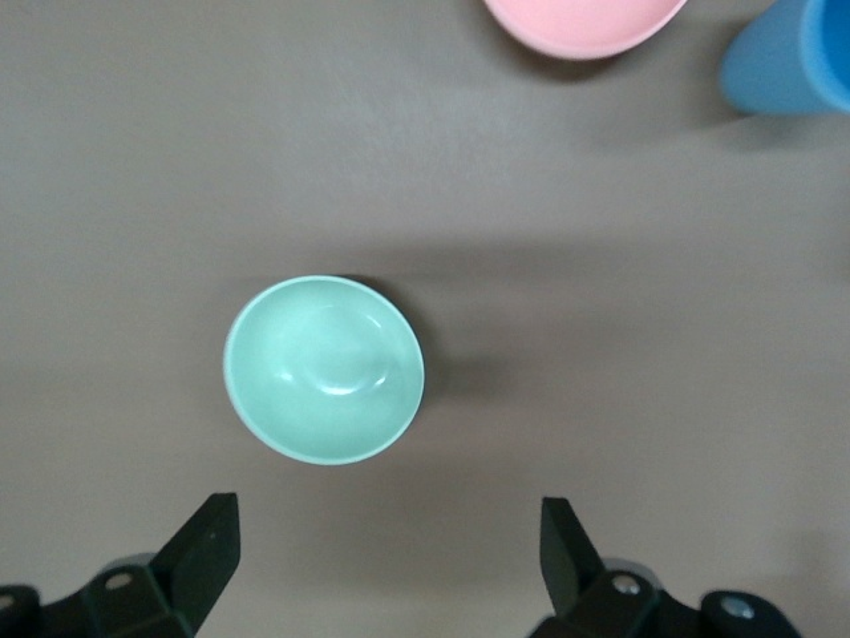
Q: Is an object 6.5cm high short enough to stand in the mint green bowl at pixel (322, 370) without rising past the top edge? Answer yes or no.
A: No
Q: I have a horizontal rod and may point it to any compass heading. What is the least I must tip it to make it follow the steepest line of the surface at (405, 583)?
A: Approx. 0 degrees
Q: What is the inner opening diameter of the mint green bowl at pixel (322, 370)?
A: Approx. 12.4cm
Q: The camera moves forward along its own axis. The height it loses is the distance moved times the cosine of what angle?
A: Approx. 15 degrees
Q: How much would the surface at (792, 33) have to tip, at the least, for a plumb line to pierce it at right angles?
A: Approx. 85 degrees
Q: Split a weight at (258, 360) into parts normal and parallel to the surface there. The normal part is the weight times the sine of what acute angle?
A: Approx. 40 degrees
